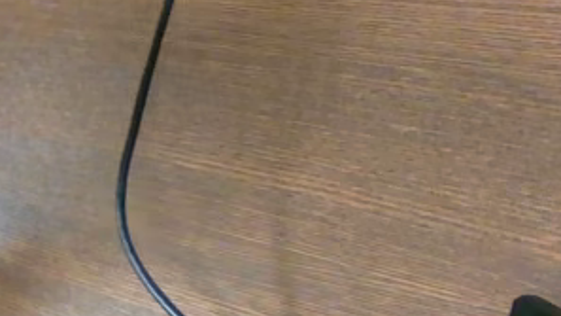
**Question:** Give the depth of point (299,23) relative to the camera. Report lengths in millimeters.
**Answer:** 325

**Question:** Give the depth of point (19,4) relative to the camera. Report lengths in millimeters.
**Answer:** 390

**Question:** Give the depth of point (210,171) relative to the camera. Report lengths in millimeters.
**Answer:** 325

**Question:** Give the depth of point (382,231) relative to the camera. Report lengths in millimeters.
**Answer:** 294

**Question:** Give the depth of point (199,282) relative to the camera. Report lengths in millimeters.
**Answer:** 316

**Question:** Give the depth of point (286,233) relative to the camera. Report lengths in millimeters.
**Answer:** 307

